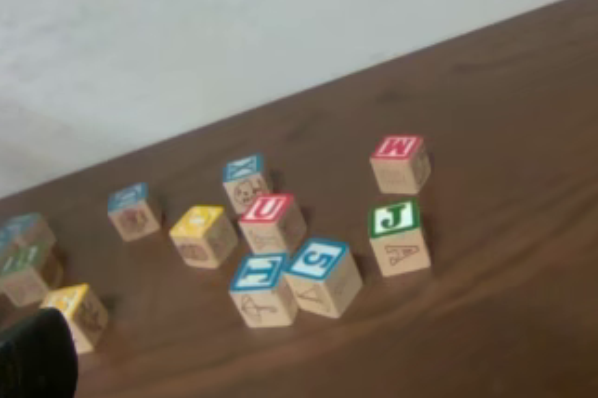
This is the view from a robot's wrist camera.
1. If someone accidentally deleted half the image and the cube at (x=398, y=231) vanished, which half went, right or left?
right
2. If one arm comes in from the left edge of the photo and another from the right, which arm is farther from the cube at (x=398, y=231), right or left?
left
